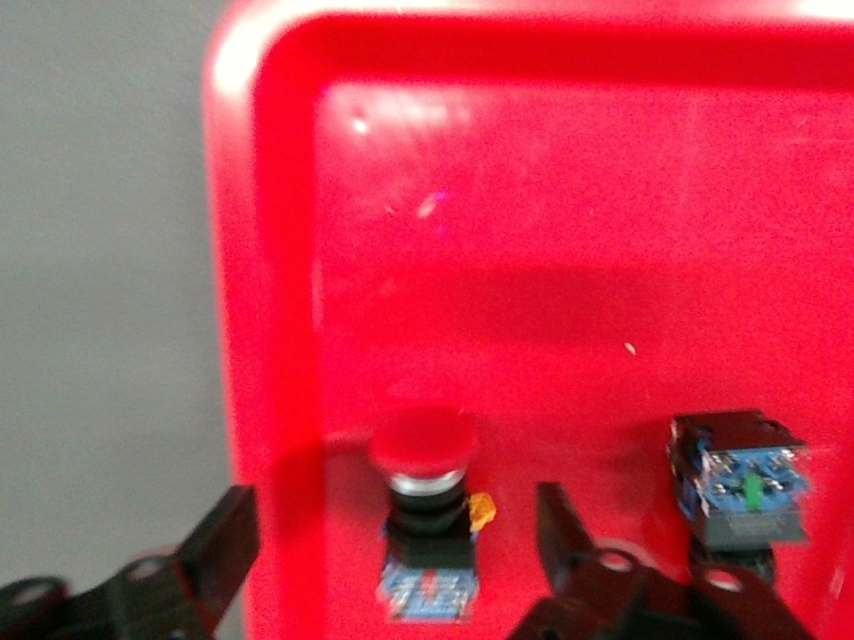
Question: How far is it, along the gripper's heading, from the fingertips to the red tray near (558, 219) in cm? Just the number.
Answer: 2.2

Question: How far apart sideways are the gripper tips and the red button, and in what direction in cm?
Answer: right 0.7

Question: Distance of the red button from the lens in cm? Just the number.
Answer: 19.5

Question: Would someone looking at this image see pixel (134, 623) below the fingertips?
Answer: yes

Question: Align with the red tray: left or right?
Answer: right

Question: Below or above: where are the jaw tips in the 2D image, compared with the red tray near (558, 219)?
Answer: below

